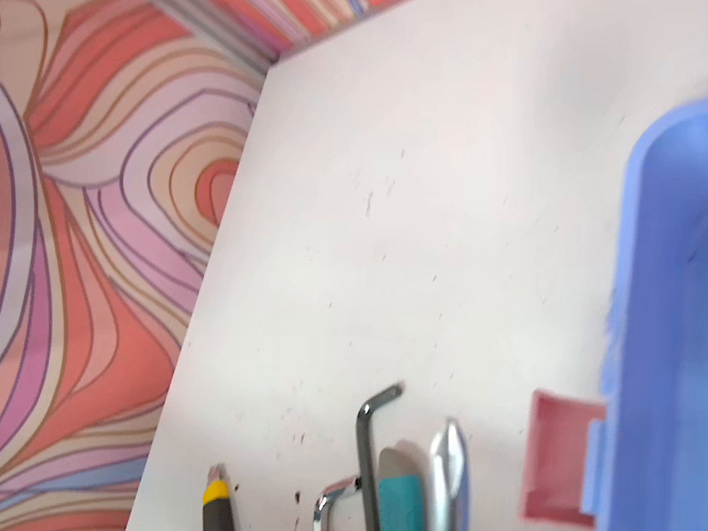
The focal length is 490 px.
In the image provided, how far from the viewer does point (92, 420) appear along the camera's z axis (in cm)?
65.9

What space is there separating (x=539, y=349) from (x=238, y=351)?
1.193ft

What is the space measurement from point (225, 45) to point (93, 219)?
284 millimetres

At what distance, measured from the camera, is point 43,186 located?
64.3 cm

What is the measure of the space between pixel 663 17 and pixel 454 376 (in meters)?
0.243

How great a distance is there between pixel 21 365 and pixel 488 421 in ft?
1.870

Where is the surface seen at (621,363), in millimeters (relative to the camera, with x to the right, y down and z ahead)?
(98, 33, 161)

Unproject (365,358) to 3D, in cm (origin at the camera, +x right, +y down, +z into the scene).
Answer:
(1.1, 7.1, 38.6)

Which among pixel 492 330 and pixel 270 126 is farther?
pixel 270 126

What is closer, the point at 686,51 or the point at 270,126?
the point at 686,51

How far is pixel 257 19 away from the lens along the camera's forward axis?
28.31 inches

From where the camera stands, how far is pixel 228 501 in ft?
1.524

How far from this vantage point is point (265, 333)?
517 millimetres

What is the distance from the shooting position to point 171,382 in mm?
653

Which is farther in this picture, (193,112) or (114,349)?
(193,112)

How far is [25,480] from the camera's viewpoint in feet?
2.030

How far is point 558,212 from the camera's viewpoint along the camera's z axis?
0.962 ft

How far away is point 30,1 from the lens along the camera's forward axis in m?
0.643

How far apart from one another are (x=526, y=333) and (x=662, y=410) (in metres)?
0.100

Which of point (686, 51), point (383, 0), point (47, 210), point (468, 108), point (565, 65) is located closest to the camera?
point (686, 51)

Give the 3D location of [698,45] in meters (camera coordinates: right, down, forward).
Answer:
(0.194, -0.116, 0.260)

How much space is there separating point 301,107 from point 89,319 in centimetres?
35.6

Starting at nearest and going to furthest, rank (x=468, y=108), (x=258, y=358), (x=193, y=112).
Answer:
(x=468, y=108), (x=258, y=358), (x=193, y=112)
